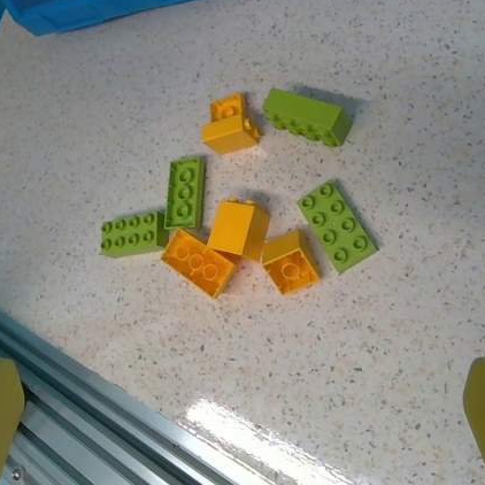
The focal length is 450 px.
If a sideways scanning beam hits the orange lego @ (206, 267) after the green lego @ (344, 238), is it travelling toward the left or right?
left

Suppose the green lego @ (344, 238) slid a tiny bit left within the picture. Would its on-screen distance from the small green brick @ (135, 235) grow?
no

Suppose the picture is shown in a mirror. Does the small green brick @ (135, 235) then appear on the right?
yes

